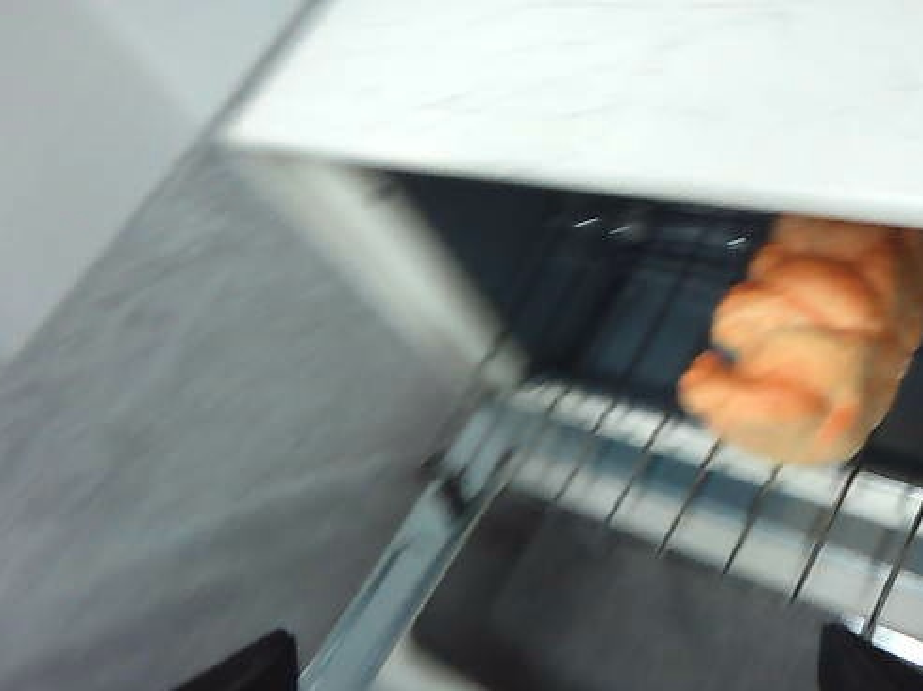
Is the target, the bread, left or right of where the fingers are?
right
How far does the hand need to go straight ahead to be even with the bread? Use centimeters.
12.6
